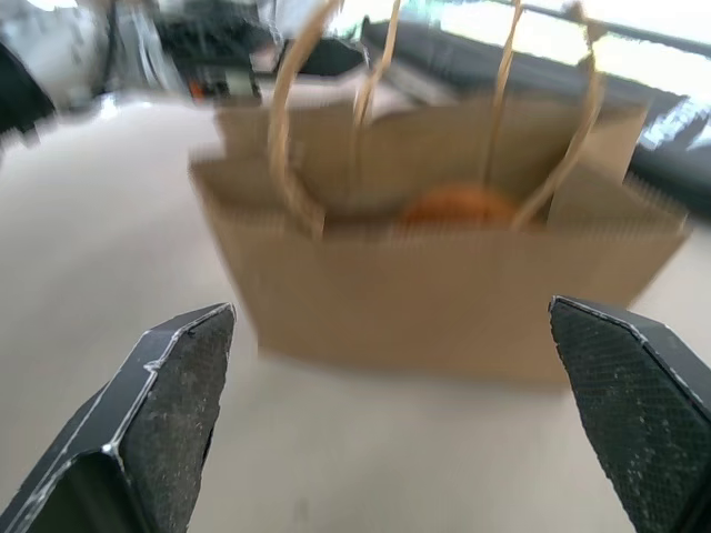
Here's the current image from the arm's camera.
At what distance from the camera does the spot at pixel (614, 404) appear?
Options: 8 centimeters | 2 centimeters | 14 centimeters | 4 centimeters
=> 8 centimeters
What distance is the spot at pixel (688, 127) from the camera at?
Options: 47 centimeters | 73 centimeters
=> 47 centimeters
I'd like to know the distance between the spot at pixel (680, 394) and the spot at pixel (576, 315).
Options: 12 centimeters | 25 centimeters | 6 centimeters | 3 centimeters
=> 3 centimeters
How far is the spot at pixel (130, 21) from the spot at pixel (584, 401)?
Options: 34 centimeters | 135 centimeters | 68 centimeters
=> 34 centimeters
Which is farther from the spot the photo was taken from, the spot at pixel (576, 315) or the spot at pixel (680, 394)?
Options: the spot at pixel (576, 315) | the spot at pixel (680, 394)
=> the spot at pixel (576, 315)
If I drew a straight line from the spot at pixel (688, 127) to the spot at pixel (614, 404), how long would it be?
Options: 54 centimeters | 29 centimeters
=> 54 centimeters
